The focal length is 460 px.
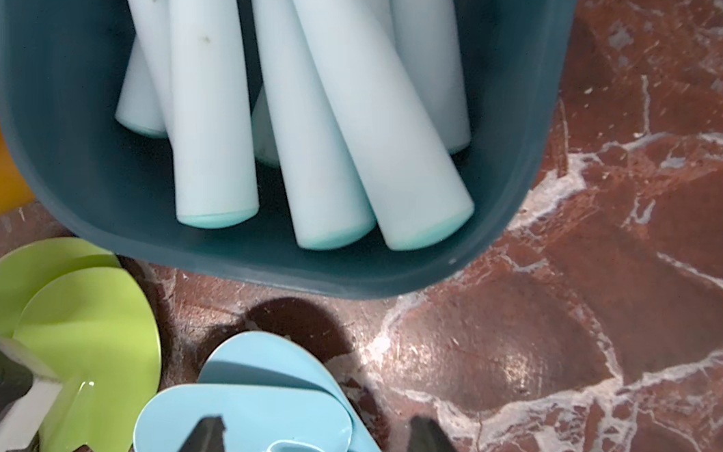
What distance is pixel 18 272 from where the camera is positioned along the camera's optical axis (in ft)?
0.709

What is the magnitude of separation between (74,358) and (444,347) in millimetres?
183

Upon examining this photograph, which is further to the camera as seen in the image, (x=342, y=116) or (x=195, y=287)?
(x=195, y=287)

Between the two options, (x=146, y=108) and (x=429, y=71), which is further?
(x=146, y=108)

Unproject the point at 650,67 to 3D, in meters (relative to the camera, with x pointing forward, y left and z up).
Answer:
(0.176, -0.106, 0.055)

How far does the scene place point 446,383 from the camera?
214 millimetres

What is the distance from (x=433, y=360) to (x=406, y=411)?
0.087 ft

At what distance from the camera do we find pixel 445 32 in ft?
0.477

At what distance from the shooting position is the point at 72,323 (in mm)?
224

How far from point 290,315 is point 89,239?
0.097 m

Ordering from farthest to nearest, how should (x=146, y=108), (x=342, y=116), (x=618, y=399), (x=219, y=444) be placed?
(x=618, y=399) > (x=146, y=108) > (x=342, y=116) > (x=219, y=444)

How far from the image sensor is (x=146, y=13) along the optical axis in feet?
0.468

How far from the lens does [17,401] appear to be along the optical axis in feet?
0.526

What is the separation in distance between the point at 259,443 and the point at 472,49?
181 millimetres

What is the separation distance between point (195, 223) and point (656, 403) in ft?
0.637

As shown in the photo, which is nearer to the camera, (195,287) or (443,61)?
(443,61)

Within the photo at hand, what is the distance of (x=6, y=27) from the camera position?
0.430 ft

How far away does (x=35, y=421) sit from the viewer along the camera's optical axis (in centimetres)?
17.6

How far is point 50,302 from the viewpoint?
22.2 cm

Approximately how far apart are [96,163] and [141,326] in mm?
94

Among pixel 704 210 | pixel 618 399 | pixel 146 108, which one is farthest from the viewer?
pixel 618 399

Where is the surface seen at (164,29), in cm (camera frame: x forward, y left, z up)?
(14.4, 6.7, 6.2)

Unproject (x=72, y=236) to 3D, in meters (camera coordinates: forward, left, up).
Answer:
(0.216, 0.143, -0.005)
